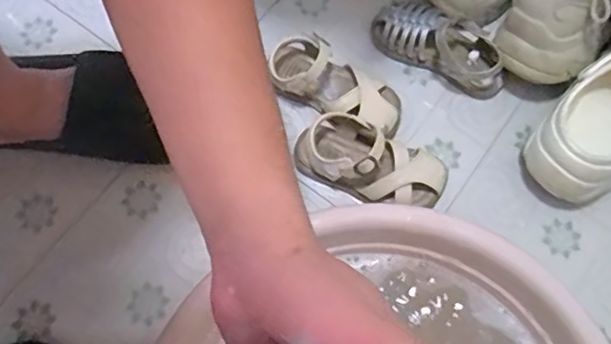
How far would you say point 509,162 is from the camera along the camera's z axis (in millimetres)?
613

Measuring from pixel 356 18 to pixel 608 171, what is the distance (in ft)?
1.08

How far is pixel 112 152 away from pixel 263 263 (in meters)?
0.36

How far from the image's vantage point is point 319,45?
23.32 inches

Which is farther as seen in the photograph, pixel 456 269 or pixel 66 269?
pixel 66 269

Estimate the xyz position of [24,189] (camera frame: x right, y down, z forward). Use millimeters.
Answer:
(-293, 18, 607)

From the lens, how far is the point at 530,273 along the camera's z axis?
0.43 m

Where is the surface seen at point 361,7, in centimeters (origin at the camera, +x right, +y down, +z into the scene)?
(6.8, -19.9, 67.9)

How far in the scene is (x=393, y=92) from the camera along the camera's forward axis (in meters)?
0.62

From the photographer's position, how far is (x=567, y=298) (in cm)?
41.4

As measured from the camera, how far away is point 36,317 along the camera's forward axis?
22.01 inches

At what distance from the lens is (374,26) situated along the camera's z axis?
0.65 m

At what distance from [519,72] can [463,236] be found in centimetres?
24.2

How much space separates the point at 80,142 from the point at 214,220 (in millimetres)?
338

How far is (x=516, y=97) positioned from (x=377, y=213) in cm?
29.3

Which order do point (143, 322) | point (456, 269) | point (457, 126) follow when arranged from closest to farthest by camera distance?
1. point (456, 269)
2. point (143, 322)
3. point (457, 126)

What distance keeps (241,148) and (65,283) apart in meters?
0.37

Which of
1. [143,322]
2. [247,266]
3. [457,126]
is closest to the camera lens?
[247,266]

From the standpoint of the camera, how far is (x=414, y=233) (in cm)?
44.5

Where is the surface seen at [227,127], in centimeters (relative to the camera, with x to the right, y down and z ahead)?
(-3.9, -2.2, 28.7)

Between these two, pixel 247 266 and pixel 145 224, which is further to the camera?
pixel 145 224

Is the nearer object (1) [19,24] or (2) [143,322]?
(2) [143,322]

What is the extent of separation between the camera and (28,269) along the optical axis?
58.0cm
